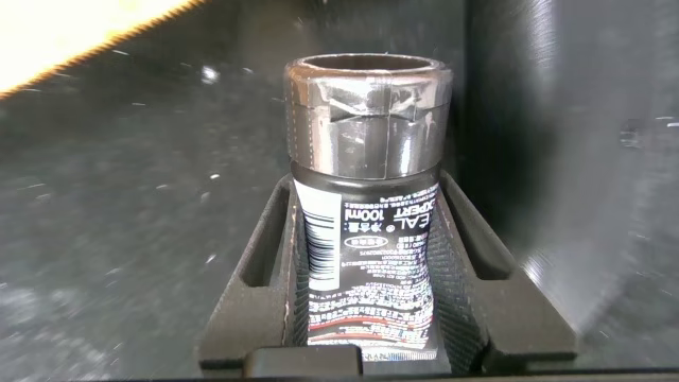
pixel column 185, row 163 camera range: 14.6 centimetres
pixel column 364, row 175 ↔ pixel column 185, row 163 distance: 9.0 centimetres
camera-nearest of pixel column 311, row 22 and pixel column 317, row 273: Pixel column 317, row 273
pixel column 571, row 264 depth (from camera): 12.0 centimetres
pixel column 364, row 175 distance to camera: 9.2 centimetres
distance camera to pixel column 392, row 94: 8.2 centimetres
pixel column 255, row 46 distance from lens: 13.5 centimetres
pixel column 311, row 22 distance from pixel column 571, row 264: 13.1 centimetres
